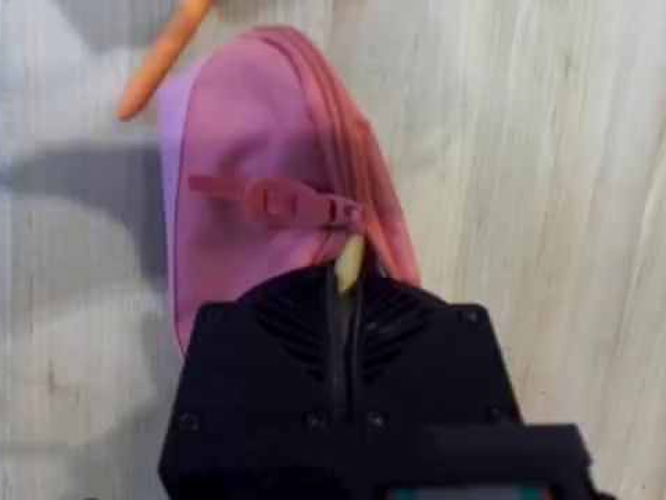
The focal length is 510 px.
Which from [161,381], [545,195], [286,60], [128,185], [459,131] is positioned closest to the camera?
[286,60]

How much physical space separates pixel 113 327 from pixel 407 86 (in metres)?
0.193

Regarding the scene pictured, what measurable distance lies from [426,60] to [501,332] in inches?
6.72

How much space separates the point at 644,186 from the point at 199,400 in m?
0.321

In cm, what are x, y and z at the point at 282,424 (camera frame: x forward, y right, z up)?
(12.9, -1.3, -4.4)

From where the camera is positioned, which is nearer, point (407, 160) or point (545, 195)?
point (407, 160)

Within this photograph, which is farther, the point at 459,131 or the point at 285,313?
the point at 459,131

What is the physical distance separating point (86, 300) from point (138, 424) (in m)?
0.070

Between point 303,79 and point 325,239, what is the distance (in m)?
0.063

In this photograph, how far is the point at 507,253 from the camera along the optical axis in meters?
0.308

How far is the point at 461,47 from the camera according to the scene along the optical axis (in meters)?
0.274

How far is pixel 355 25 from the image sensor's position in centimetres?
25.5

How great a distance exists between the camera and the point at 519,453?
0.353ft

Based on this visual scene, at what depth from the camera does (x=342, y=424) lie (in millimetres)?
131

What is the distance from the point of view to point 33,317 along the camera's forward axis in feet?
0.777

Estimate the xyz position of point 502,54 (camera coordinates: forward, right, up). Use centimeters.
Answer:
(28.2, 9.5, 11.0)

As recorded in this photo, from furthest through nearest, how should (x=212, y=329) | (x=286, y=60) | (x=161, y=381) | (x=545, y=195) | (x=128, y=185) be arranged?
(x=545, y=195) → (x=161, y=381) → (x=128, y=185) → (x=286, y=60) → (x=212, y=329)

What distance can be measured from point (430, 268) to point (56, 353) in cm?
19.8

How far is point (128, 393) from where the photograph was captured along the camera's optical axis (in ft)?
0.841

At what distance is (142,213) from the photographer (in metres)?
0.242

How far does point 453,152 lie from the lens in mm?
284

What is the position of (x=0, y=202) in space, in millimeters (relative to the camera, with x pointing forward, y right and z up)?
(224, -145, 21)

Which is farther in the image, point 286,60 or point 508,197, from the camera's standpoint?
point 508,197
